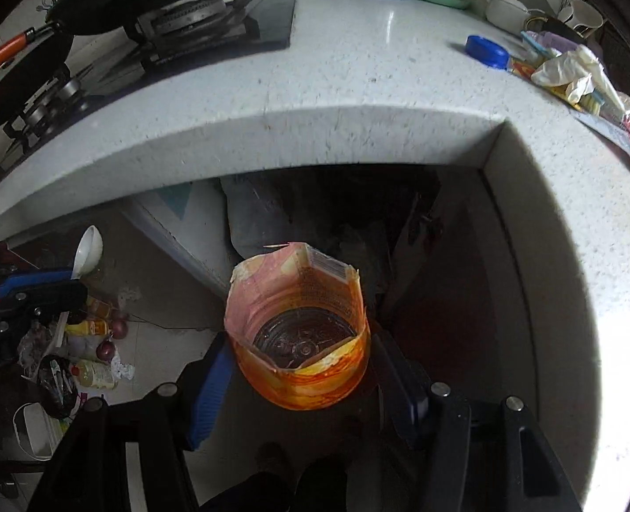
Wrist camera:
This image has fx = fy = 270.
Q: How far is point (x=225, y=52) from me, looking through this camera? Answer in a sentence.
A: As far as I can tell, point (x=225, y=52) is 174 mm from the camera.
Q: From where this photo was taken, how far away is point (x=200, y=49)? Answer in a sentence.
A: The camera is separated from point (x=200, y=49) by 185 mm.
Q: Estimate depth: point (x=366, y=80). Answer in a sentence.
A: Point (x=366, y=80) appears at a camera distance of 139 mm.
